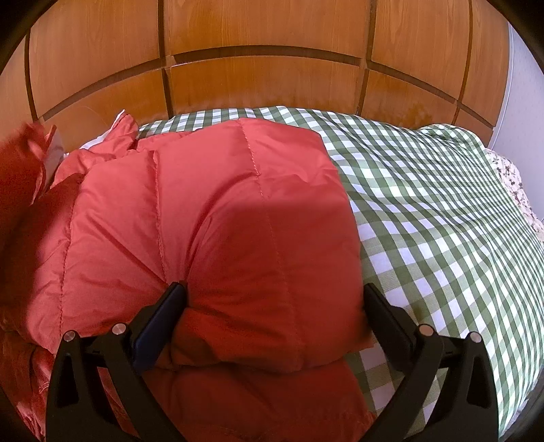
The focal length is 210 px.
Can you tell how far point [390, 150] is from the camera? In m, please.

~0.265m

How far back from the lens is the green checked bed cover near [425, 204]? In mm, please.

~194mm

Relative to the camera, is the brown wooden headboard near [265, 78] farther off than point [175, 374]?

Yep

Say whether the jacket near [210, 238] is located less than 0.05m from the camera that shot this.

Nope

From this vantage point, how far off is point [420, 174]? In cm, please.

~23.5cm

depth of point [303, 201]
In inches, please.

~4.4in

